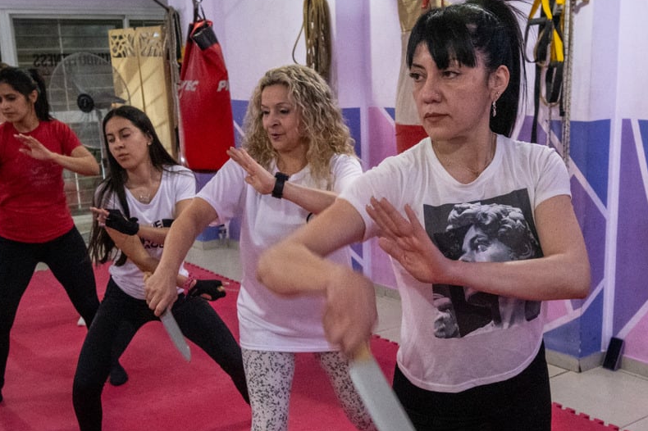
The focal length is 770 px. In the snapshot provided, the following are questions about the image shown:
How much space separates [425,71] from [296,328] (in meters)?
0.98

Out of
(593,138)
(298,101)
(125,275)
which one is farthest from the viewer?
(593,138)

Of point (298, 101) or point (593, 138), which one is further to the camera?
point (593, 138)

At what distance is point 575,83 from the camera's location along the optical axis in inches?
144

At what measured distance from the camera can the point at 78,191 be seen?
8915 mm

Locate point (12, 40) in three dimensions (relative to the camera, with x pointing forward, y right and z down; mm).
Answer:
(8865, -3491, -1958)

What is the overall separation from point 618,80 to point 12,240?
9.70 ft

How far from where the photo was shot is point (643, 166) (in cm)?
362

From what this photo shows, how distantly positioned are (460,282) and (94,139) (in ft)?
16.9

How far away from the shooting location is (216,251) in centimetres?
723

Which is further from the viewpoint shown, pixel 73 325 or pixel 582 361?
pixel 73 325

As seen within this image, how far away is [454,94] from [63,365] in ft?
11.5

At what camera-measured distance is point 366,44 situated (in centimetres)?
531

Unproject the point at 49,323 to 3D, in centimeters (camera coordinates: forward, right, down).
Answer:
(513, -182, 72)

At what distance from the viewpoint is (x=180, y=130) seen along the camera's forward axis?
657 centimetres

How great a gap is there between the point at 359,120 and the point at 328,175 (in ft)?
9.96

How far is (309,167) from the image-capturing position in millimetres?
2378

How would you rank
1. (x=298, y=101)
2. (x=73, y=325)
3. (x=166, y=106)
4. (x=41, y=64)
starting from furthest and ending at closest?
(x=41, y=64)
(x=166, y=106)
(x=73, y=325)
(x=298, y=101)

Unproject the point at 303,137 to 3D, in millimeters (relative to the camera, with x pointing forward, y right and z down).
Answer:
(2409, -64, -242)

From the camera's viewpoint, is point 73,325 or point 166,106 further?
point 166,106

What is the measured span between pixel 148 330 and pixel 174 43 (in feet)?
8.93

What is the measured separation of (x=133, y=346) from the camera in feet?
15.0

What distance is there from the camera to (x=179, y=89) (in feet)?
17.7
